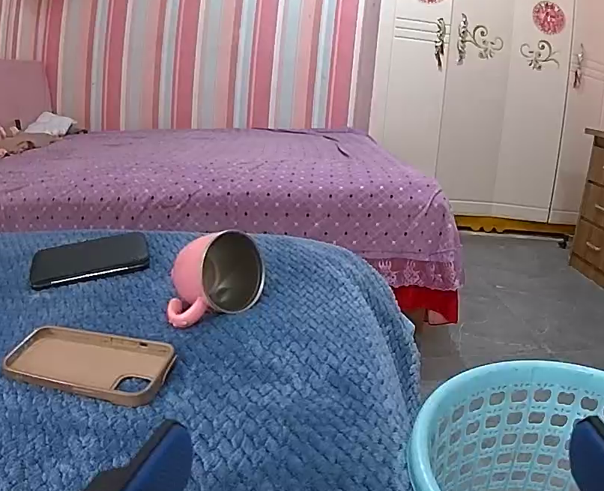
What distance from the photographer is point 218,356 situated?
0.367m

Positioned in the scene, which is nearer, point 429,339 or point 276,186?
point 276,186

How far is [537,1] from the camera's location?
224.0 centimetres

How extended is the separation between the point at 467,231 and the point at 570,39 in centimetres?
141.5

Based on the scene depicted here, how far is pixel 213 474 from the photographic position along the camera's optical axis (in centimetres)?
24.5

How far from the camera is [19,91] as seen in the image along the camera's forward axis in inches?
98.33

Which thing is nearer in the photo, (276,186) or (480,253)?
(276,186)

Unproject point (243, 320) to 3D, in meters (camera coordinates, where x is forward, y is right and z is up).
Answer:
(0.413, -0.053, -0.067)

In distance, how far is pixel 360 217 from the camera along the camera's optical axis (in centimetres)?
116.6

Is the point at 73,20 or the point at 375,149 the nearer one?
the point at 375,149

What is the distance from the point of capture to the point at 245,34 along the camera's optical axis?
2.872 meters

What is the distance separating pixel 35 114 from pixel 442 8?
2650mm

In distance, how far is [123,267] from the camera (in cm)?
52.1

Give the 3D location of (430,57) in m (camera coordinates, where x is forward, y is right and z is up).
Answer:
(2.355, 0.676, 1.061)

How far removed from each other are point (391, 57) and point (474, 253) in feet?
3.801

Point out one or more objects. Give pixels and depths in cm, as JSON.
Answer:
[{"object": "tan case", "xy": [88, 364], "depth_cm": 35.0}, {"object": "blue-blanketed table", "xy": [257, 468], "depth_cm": 25.1}, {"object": "light blue plastic basket", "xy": [534, 453], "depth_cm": 36.7}]

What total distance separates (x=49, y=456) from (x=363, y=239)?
996mm

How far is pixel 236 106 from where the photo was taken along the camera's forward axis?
302.3 centimetres
